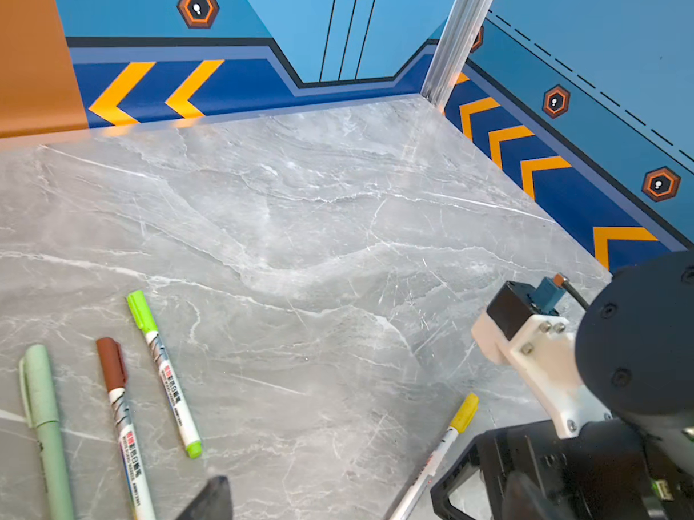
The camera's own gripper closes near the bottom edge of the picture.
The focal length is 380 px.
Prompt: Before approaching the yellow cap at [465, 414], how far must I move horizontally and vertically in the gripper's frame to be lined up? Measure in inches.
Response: Right 3.4 inches, down 6.9 inches.

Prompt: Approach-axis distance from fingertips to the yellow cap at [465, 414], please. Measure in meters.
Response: 0.199 meters.

